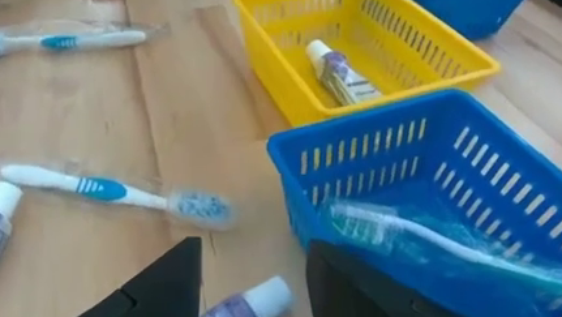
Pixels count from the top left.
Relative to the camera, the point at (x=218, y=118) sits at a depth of 30.5 centimeters.
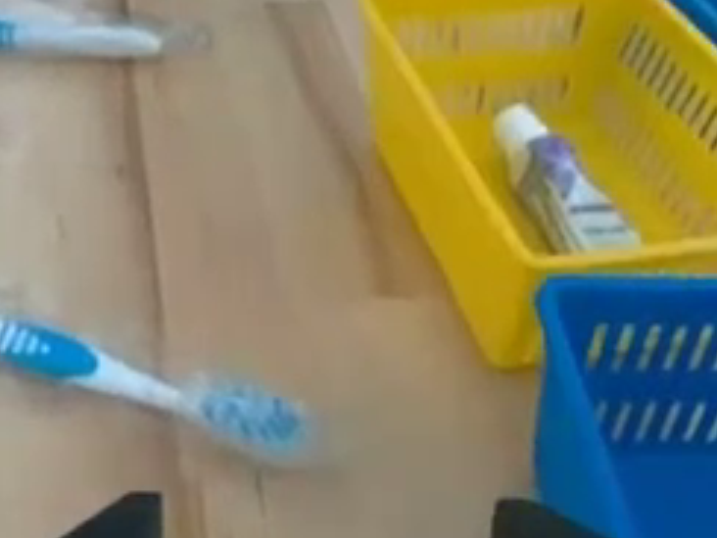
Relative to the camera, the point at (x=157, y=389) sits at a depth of 26.7 centimeters.
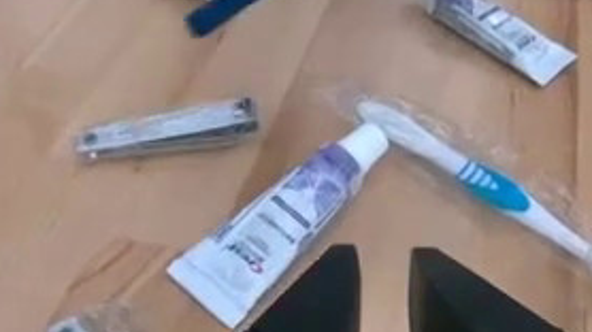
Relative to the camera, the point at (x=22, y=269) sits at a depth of 27.2 centimeters.
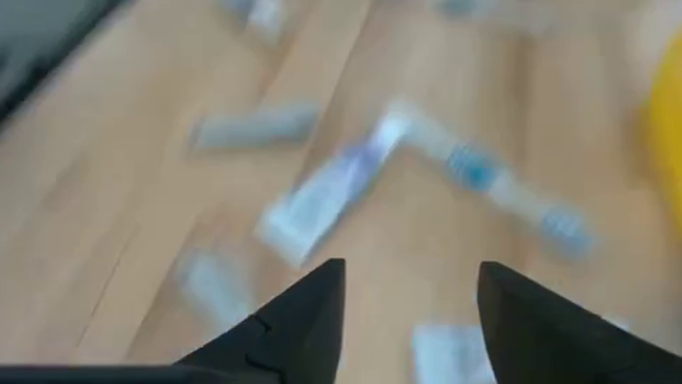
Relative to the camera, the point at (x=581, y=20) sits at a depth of 38.7 centimeters.
